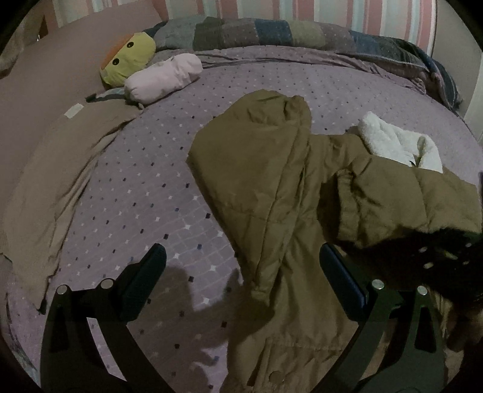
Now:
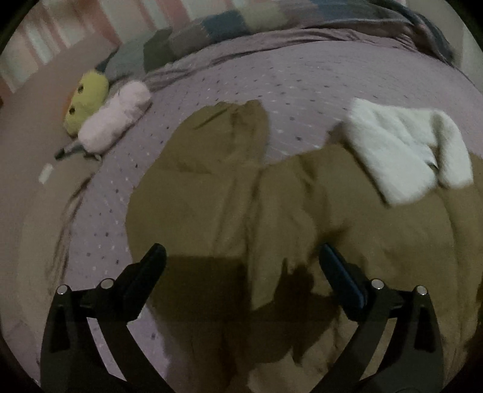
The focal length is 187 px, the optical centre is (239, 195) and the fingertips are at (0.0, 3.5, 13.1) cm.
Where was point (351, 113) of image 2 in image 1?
[364, 118]
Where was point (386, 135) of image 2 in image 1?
[384, 135]
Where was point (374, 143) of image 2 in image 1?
[376, 137]
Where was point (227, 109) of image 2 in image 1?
[279, 96]
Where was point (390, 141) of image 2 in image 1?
[386, 139]
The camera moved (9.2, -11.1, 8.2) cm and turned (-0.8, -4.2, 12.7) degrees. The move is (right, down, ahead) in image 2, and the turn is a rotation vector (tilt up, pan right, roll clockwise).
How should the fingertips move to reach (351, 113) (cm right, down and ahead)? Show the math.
Match in image 1: (364, 118)
Lens distortion: too large to triangulate
Depth by eye ≈ 19.5 cm
Right of the camera ≈ 14.6 cm
Down from the camera ≈ -10.7 cm
From the fingertips = (right, down, depth) - fingertips = (14.6, -10.7, 19.5) - (0.0, 3.5, 13.1) = (14.6, -14.2, 6.4) cm
Between the fingers? no
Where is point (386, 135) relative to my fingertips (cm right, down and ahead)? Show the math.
Match in image 1: (384, 135)
Lens distortion: too large to triangulate
Depth by eye ≈ 17.2 cm
Right of the camera ≈ 18.5 cm
Down from the camera ≈ -7.5 cm
From the fingertips = (right, down, depth) - fingertips = (18.5, -7.5, 17.2) - (0.0, 3.5, 13.1) = (18.5, -11.0, 4.1) cm
Between the fingers? no
